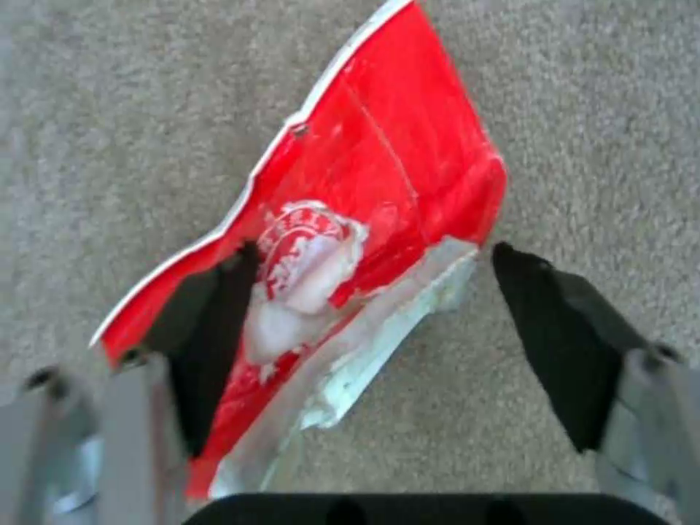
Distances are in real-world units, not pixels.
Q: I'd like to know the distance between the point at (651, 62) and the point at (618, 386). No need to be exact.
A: I'd say 13 centimetres.
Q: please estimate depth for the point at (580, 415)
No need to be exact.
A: The camera is 9 centimetres from the point at (580, 415).
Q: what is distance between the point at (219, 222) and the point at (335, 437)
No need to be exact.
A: They're about 9 centimetres apart.
